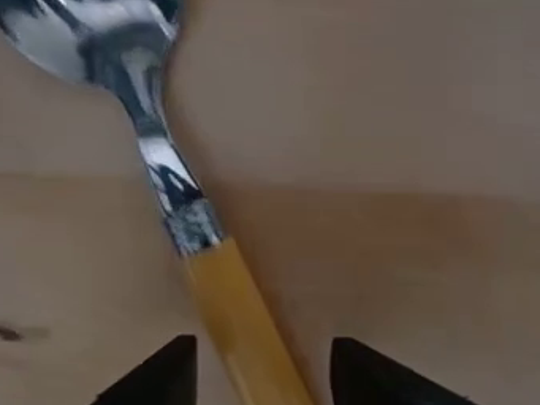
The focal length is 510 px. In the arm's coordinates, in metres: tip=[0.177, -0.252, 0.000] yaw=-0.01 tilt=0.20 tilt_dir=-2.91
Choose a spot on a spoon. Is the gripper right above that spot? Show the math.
Spoon: at (94, 30)
Going straight down, the gripper lands at: (275, 337)
Offset right in the picture ≈ -0.041 m
Offset up in the picture ≈ 0.066 m
Picture right, in the arm's axes = (cos(yaw), sin(yaw)) = (cos(-0.01), sin(-0.01)) = (1.000, -0.010)
Picture up, in the arm's axes = (-sin(yaw), cos(yaw)) = (0.010, 1.000)
Move = offset right × picture right + offset up × picture up = -0.041 × (1.000, -0.010) + 0.066 × (0.010, 1.000) = (-0.040, 0.066) m
Goal = tip + move = (0.177, -0.252) + (-0.040, 0.066) = (0.137, -0.186) m
Length of the move = √((-0.040)² + 0.066²) = 0.077 m
Lined up (within 0.02 m)? 0.077 ≥ 0.02, so no
